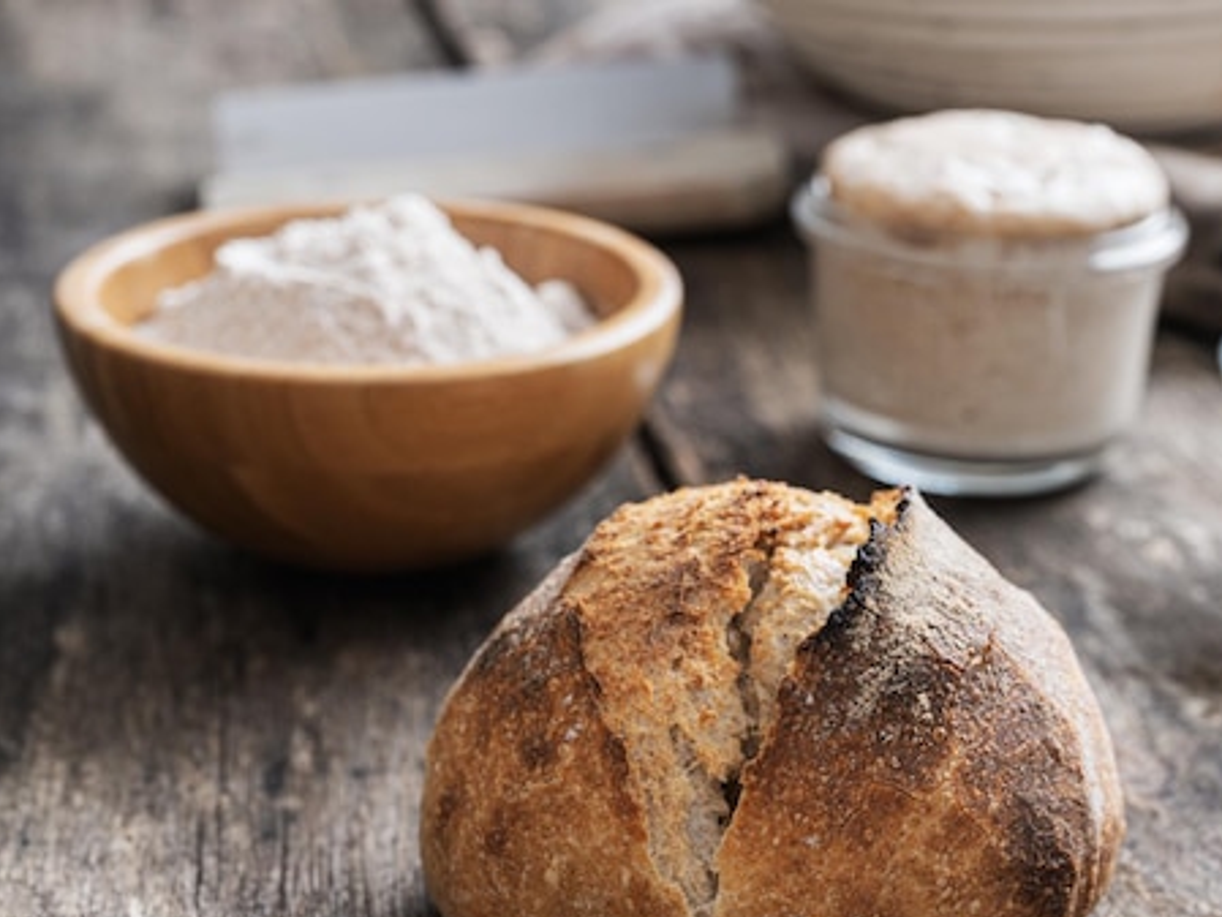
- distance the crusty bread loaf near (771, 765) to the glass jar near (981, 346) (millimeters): 226
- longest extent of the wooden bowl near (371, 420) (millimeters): 128
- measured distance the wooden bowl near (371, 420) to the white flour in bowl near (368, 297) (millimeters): 31
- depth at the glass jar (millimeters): 744
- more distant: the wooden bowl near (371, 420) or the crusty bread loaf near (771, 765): wooden bowl
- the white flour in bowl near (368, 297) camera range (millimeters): 676
